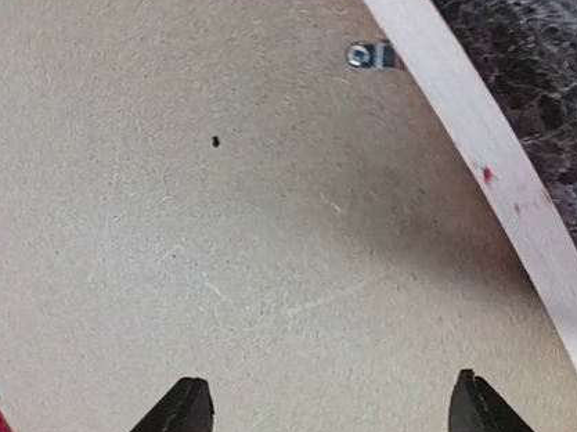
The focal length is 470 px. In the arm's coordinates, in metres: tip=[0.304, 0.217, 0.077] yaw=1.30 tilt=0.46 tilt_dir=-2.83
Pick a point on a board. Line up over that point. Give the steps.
Board: at (162, 189)
Going straight down, the gripper lands at: (378, 306)
Error right in the picture ~ -0.083 m
Error up in the picture ~ 0.036 m
Picture right, in the arm's axes = (cos(yaw), sin(yaw)) = (cos(1.30), sin(1.30)) = (0.267, 0.964)
Picture up, in the arm's axes = (-sin(yaw), cos(yaw)) = (-0.964, 0.267)
Move = error right * picture right + error up * picture up = -0.083 * (0.267, 0.964) + 0.036 * (-0.964, 0.267) = (-0.057, -0.070) m
Goal = tip + move = (0.304, 0.217) + (-0.057, -0.070) = (0.247, 0.147) m
Distance to move = sqrt((-0.057)**2 + (-0.070)**2) = 0.090 m
Already lined up (within 0.02 m)? 0.090 >= 0.02, so no
